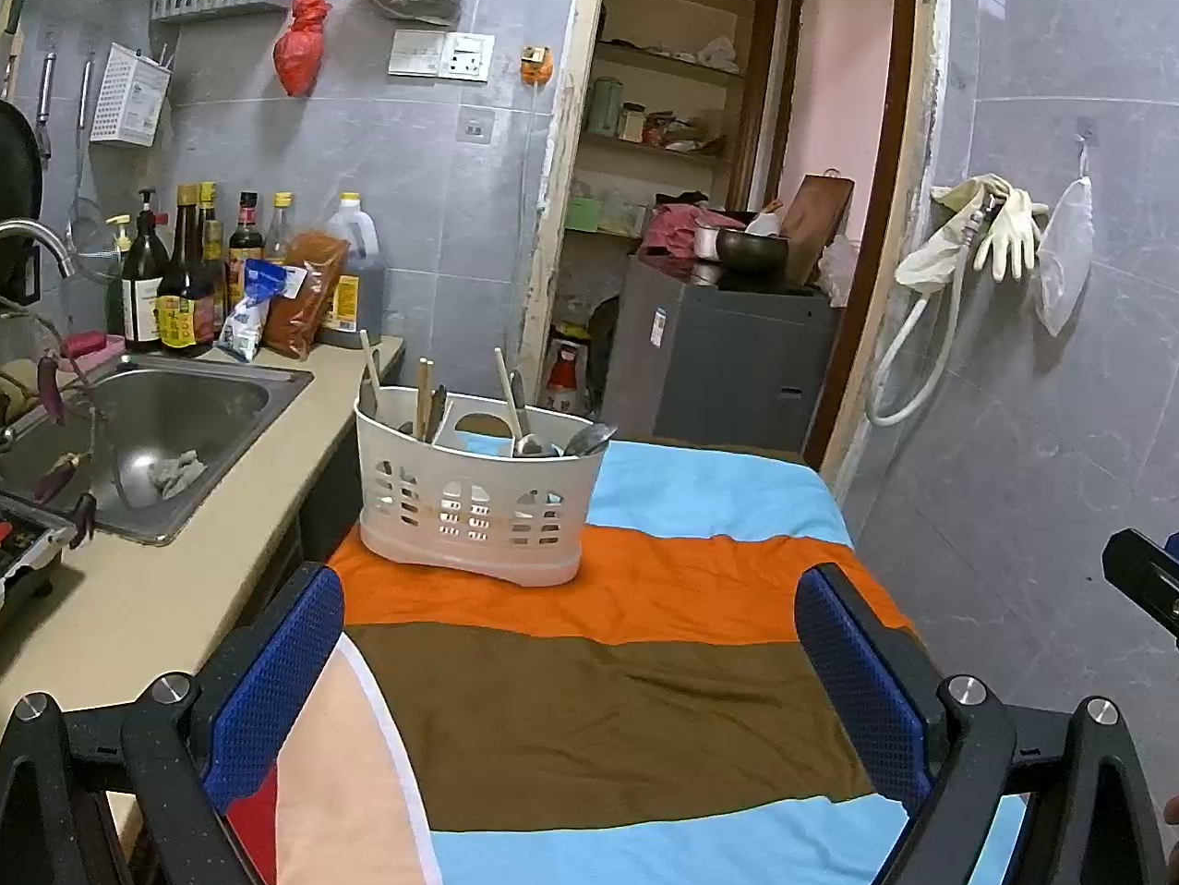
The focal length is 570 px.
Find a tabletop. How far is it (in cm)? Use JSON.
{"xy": [127, 609], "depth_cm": 30.0}
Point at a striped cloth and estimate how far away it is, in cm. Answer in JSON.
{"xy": [607, 711], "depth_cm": 32.2}
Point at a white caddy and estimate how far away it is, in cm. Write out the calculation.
Position in the image: (479, 487)
Endpoints: (360, 463), (587, 507)
Apparent size = sqrt((587 - 360)^2 + (507 - 463)^2) = 231 px
Real size ≈ 17.4 cm
Distance from the camera = focal length * real size / apparent size = 570 * 17.4 / 231 = 42.9 cm
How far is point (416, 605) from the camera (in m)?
0.383
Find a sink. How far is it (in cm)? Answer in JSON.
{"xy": [190, 425], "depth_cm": 71.7}
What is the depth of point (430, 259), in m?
0.928
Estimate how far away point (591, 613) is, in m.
0.415
